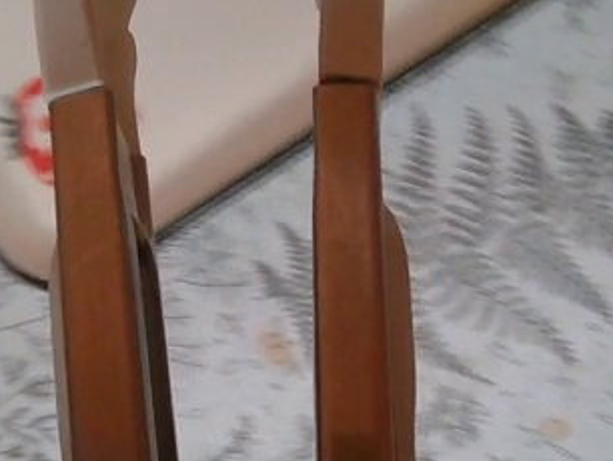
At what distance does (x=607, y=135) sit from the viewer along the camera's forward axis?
0.811 ft

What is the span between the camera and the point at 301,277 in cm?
29.8

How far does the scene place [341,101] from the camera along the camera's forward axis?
83 millimetres

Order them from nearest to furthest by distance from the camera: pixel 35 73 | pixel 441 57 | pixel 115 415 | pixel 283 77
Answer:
pixel 115 415, pixel 441 57, pixel 283 77, pixel 35 73

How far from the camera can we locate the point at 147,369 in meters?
0.08

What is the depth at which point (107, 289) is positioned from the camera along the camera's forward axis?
7.6 cm

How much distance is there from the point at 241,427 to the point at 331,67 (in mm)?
267

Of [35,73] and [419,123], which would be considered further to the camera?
[35,73]

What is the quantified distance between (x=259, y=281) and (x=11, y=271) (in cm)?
11.0

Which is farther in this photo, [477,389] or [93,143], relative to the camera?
[477,389]

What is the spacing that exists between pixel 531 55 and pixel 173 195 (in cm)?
13.7

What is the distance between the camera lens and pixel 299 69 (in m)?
0.27

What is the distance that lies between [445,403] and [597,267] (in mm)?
74

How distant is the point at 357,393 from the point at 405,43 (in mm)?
195

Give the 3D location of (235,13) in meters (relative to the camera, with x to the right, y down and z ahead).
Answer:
(-0.025, -0.075, 0.275)

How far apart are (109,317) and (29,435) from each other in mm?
342

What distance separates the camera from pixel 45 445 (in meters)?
0.38

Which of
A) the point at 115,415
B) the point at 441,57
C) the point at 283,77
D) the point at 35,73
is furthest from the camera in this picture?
the point at 35,73

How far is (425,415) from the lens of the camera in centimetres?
29.6

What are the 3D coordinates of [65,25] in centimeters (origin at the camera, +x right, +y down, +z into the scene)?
(-2.5, -2.1, 8.2)

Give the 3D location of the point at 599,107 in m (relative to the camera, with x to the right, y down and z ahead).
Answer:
(0.087, -0.036, 0.246)

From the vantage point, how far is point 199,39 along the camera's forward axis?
28.2 cm

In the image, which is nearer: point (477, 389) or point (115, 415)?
point (115, 415)
